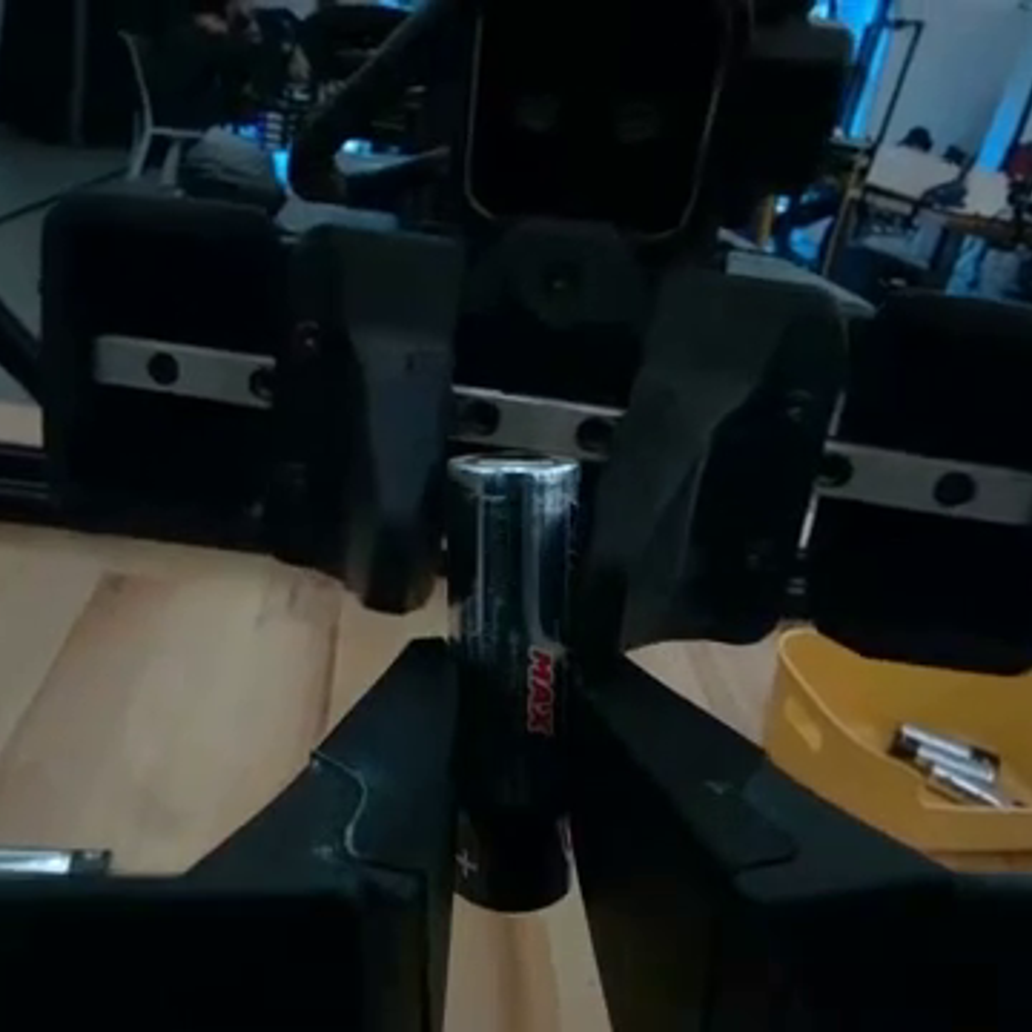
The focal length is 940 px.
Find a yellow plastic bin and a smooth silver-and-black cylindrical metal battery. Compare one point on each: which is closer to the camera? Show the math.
Yellow plastic bin: at (818, 746), depth ≈ 42.6 cm
Smooth silver-and-black cylindrical metal battery: at (511, 497), depth ≈ 9.5 cm
Compare the depths: 9.5 < 42.6
Answer: smooth silver-and-black cylindrical metal battery
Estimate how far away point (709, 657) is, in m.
0.552
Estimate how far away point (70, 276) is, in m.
0.168
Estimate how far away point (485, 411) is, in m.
0.166
